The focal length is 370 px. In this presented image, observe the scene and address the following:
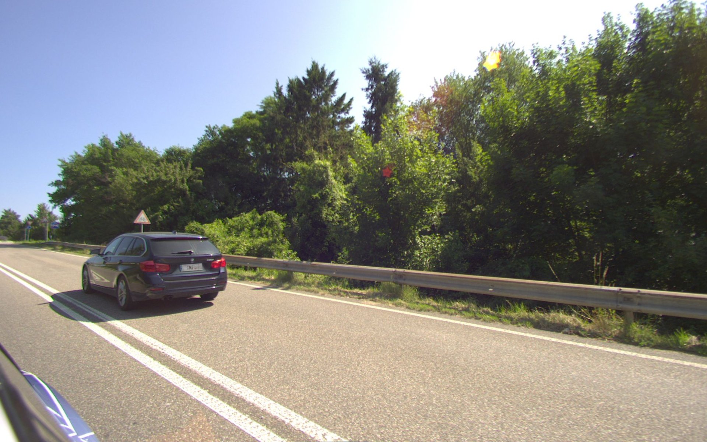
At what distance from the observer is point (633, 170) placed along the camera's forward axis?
9.88m

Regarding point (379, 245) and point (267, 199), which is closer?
point (379, 245)

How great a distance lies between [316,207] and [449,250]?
8.49m

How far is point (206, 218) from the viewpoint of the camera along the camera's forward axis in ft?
106

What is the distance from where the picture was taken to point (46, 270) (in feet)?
49.8

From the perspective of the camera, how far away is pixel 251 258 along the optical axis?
21.0 feet

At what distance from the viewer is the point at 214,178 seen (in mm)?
38672

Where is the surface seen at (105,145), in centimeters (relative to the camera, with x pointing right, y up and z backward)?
(-2949, 876, -4476)

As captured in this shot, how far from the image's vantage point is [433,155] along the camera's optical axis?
12858mm

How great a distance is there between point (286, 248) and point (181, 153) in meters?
31.0

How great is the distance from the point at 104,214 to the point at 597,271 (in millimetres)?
40936

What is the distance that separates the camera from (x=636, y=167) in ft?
31.7

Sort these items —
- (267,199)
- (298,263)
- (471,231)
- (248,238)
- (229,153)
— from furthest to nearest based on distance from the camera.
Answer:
(229,153) > (267,199) > (248,238) > (471,231) > (298,263)

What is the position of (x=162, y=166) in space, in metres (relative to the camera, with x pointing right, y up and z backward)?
(-17.65, 4.96, -35.05)

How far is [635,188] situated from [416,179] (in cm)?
616

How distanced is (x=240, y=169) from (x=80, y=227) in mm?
25753

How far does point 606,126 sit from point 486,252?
6.90 meters

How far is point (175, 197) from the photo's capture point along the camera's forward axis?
32719 millimetres

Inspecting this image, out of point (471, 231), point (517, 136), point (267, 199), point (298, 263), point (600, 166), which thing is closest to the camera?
point (298, 263)

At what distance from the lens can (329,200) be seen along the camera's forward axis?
20.1m

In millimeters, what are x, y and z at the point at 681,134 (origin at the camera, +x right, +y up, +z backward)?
(9521, 2354, -10493)

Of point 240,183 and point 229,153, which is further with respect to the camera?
point 229,153
